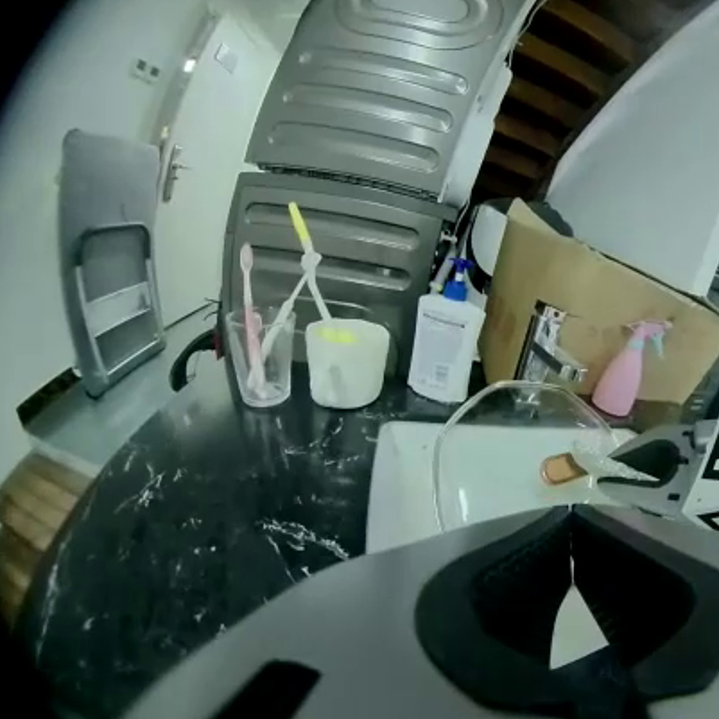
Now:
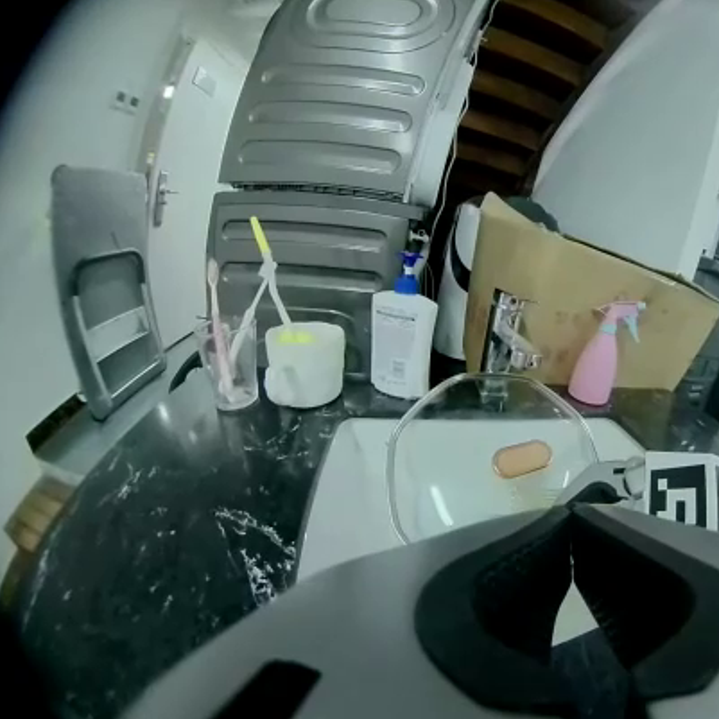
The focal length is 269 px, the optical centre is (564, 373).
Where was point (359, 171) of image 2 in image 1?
[395, 165]
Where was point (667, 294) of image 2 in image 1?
[688, 314]
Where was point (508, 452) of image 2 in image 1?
[555, 461]
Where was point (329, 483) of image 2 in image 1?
[378, 490]
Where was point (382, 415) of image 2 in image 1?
[423, 418]
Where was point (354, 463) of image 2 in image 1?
[396, 468]
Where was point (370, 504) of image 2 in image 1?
[415, 509]
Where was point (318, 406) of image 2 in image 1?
[359, 407]
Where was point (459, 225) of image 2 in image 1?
[477, 226]
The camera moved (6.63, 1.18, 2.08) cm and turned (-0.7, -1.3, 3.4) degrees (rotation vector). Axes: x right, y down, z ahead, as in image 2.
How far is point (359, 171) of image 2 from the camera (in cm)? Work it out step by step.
Match in image 1: (395, 165)
Lens distortion: too large to triangulate
Estimated depth ≈ 41.4 cm
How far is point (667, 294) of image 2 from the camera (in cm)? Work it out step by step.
Match in image 1: (688, 314)
Lens distortion: too large to triangulate
Estimated depth ≈ 54.3 cm
